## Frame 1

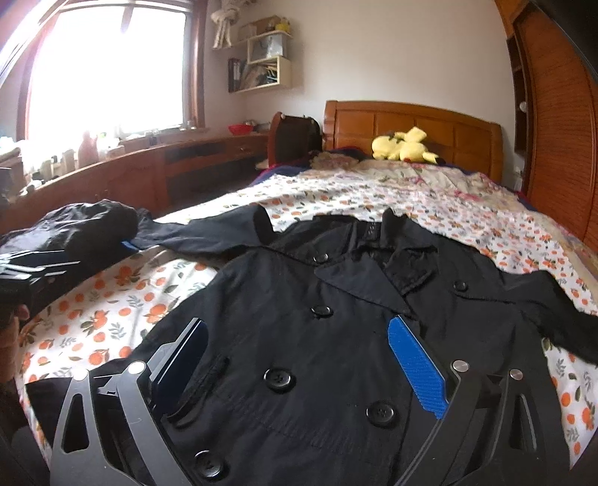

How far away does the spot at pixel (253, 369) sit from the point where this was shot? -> 190 mm
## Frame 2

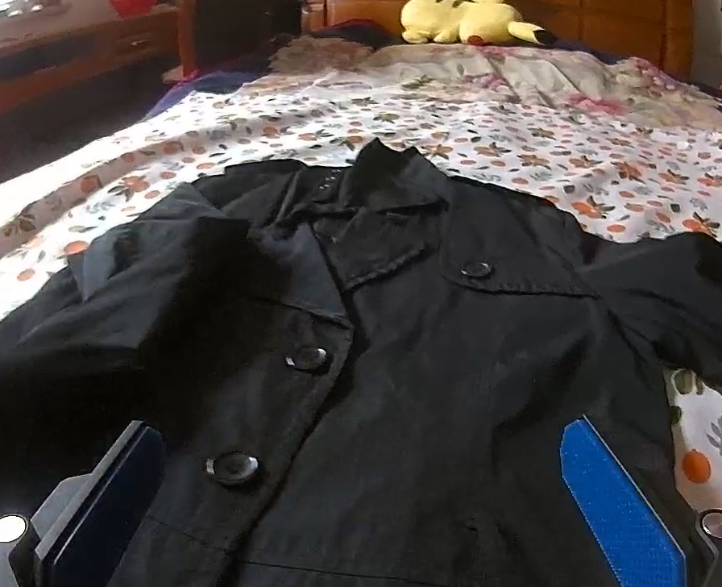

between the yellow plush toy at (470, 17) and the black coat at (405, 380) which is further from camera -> the yellow plush toy
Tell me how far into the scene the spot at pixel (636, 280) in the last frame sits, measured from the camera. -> 316 mm
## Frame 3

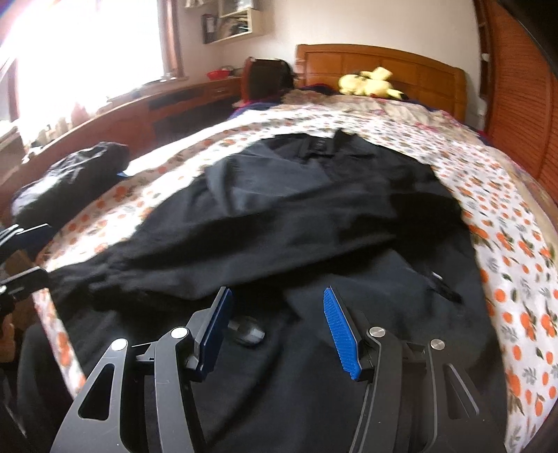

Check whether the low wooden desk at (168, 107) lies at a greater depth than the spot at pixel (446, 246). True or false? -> true
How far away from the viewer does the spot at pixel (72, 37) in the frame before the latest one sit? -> 1229 mm
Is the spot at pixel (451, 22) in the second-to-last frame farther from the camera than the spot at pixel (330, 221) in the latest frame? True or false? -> true
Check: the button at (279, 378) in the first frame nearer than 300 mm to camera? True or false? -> true
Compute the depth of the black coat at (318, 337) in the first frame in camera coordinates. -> 228 mm
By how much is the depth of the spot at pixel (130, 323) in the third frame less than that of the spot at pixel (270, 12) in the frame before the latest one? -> 1368 mm
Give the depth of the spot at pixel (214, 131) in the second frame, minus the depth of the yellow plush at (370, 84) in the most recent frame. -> -441 mm
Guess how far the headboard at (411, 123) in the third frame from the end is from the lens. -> 1385 mm
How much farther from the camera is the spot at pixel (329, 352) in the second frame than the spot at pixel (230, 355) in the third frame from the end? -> 105 mm
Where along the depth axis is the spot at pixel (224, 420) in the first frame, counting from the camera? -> 142 mm
